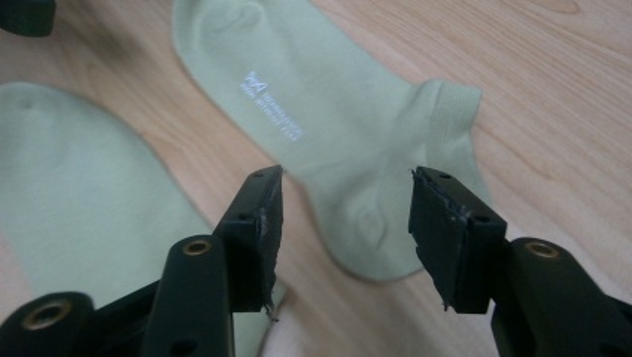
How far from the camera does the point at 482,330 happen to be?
0.411 ft

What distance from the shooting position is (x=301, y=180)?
0.493 ft

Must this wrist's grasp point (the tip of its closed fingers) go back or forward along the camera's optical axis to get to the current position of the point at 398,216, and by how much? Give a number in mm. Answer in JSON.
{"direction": "forward", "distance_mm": 30}

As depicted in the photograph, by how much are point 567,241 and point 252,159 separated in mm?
142

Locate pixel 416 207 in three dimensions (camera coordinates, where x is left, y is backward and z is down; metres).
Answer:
(-0.031, -0.098, 0.009)

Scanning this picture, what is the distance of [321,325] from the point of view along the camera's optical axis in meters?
0.128

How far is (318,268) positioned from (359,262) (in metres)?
0.018

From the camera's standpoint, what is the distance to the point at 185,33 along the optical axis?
185mm

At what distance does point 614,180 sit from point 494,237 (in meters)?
0.121

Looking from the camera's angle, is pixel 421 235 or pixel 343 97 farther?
pixel 343 97

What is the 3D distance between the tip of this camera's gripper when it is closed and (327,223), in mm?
33

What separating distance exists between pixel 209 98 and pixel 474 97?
5.33 inches

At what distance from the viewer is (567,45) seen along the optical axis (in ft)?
0.561

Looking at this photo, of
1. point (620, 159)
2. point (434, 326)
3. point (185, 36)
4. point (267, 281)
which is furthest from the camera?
point (185, 36)

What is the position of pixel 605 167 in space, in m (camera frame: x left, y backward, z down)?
(-0.132, -0.147, -0.005)

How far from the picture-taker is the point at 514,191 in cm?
14.4

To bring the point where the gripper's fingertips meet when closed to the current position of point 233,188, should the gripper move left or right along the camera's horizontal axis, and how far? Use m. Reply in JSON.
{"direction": "left", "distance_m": 0.047}

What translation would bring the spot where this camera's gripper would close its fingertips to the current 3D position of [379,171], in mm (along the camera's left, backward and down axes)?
(-21, -38, -9)

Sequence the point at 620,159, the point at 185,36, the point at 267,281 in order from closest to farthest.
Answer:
1. the point at 267,281
2. the point at 620,159
3. the point at 185,36

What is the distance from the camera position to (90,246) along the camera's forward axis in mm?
140

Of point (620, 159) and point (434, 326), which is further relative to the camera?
point (620, 159)

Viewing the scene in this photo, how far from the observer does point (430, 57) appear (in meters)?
0.172

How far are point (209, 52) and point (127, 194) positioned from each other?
88mm

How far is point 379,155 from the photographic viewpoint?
0.153m

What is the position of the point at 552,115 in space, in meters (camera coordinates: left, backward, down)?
(-0.116, -0.157, -0.031)

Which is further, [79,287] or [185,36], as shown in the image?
[185,36]

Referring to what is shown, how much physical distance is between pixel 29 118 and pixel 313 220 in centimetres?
15.2
